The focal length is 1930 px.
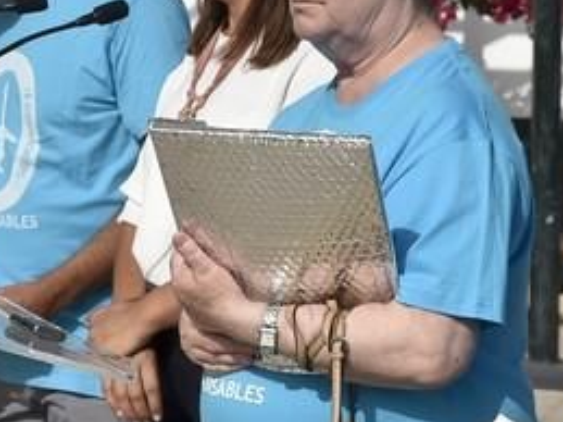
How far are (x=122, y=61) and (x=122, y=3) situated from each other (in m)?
0.35

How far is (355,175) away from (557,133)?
16.9 ft

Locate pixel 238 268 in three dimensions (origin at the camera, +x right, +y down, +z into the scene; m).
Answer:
(-0.05, 0.07, 2.44)

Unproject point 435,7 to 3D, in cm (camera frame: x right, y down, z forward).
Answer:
(22, -29, 272)

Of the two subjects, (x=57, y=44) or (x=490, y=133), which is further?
(x=57, y=44)

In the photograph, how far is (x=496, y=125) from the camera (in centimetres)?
255

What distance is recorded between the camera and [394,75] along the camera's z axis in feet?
8.58

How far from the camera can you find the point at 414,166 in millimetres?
2476

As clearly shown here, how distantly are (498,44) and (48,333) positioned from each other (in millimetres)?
7994

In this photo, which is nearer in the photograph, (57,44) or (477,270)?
(477,270)

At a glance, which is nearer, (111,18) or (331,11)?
(331,11)

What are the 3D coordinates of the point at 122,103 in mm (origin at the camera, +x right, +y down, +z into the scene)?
(-286, -195, 3510)

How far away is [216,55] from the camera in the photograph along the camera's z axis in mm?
3375

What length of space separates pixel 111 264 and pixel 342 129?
37.2 inches

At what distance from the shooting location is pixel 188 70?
3413 mm

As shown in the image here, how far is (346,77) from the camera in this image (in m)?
2.71

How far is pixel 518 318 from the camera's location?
2.59m

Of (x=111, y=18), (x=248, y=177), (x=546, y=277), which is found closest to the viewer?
(x=248, y=177)

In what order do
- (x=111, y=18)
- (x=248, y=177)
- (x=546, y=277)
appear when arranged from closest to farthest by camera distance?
(x=248, y=177) < (x=111, y=18) < (x=546, y=277)

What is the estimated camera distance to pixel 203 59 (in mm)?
3401

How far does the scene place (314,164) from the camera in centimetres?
227

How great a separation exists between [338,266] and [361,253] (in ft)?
0.13

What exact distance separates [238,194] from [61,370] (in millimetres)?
1131
